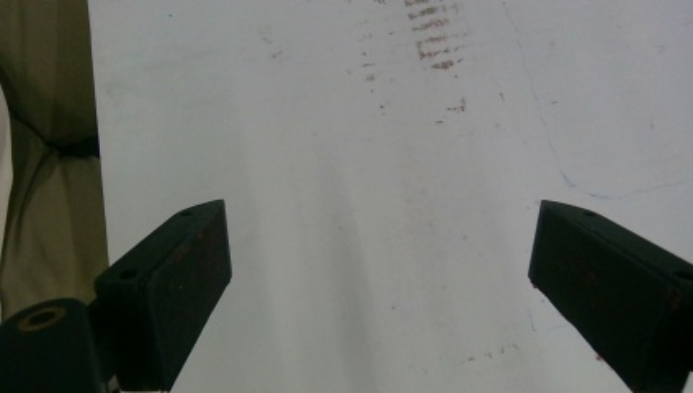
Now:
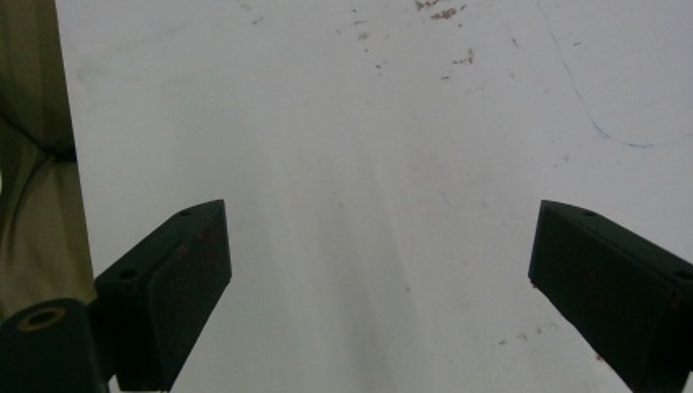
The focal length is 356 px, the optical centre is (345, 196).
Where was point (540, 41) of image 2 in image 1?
[523, 97]
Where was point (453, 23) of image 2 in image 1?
[450, 74]
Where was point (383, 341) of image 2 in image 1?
[369, 352]
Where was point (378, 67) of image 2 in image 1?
[381, 107]
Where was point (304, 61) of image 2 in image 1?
[316, 95]
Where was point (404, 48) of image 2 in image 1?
[406, 92]
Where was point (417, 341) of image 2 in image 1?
[398, 353]
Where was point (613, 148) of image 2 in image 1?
[577, 196]
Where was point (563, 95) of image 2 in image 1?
[538, 147]
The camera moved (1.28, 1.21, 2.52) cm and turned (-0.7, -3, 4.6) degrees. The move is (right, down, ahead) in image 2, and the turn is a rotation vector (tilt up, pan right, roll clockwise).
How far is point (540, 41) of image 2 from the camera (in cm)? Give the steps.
In image 1: (523, 97)
Lens distortion: small
Corrected for the turn = (523, 97) rotated by (0.7, 3, -4.6) degrees = (539, 74)
Disparity in y = 74 - 41 = 33 px
Pixels from centre = 74 - 196 = -122 px
Depth = (focal length · move down - pixels from centre · move ahead) / disparity = (356 · 1.21 - (-122) · 2.52) / 33 = (430.76 - (-307.44)) / 33 = 738.2 / 33 = 22.4 cm
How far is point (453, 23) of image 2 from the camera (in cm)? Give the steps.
In image 1: (450, 74)
Lens distortion: small
Corrected for the turn = (450, 74) rotated by (0.7, 3, -4.6) degrees = (461, 58)
Disparity in y = 58 - 23 = 35 px
Pixels from centre = 58 - 196 = -138 px
Depth = (focal length · move down - pixels from centre · move ahead) / disparity = (356 · 1.21 - (-138) · 2.52) / 35 = (430.76 - (-347.76)) / 35 = 778.52 / 35 = 22.2 cm
